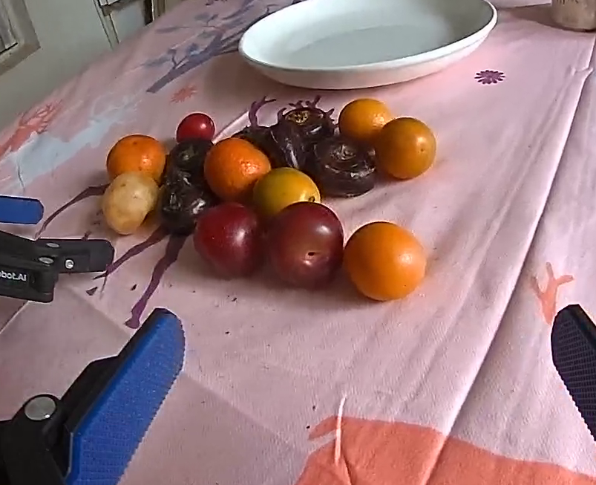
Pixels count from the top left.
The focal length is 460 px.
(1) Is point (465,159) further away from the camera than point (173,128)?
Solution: No.
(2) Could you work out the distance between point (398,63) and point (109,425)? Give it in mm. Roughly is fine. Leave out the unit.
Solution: 307
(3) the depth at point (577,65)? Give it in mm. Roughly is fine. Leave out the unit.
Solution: 322
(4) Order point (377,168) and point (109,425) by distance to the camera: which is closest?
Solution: point (109,425)
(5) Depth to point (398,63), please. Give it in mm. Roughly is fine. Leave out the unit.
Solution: 312
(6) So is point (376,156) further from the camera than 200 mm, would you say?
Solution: Yes.
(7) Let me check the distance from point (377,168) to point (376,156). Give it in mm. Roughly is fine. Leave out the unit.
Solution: 9
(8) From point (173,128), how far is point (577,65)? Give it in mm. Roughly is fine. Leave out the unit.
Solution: 367
